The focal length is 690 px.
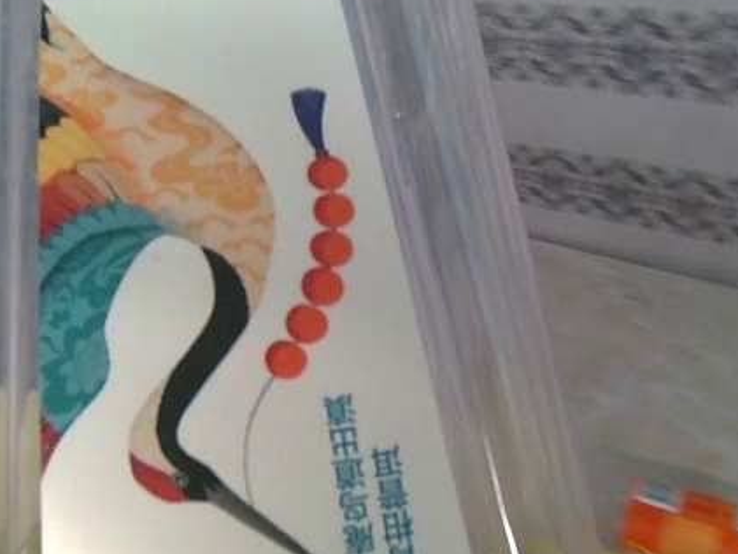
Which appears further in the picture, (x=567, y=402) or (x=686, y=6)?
(x=567, y=402)

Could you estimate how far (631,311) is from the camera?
63.3 cm

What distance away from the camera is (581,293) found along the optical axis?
659mm

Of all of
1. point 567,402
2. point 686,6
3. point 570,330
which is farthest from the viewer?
point 570,330

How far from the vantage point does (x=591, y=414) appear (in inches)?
22.15

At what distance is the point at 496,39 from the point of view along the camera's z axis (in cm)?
60.5

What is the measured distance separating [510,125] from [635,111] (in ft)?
0.36

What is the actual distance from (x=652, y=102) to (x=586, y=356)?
0.21m

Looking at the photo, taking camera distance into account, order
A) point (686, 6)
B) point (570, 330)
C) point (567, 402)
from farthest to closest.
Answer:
1. point (570, 330)
2. point (567, 402)
3. point (686, 6)

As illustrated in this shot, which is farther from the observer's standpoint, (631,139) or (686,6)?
(631,139)

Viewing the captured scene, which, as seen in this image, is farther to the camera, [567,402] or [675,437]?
[567,402]

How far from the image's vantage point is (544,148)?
0.65m

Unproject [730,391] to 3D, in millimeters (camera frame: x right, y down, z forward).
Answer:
(284, 91, 558)

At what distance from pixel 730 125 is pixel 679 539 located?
1.039ft

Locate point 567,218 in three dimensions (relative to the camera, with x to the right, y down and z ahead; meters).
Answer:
(0.192, -0.056, 0.693)

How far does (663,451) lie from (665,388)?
6.0 cm

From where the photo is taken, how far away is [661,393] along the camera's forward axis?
0.57 meters

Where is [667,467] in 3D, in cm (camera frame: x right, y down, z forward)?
(22.1, 14.2, 51.9)

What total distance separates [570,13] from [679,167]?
0.16 metres

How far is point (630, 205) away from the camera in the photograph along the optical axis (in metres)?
0.65

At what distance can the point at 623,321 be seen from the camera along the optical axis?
62.6cm

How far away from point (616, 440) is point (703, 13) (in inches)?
12.50

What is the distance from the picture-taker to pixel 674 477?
51.3 cm
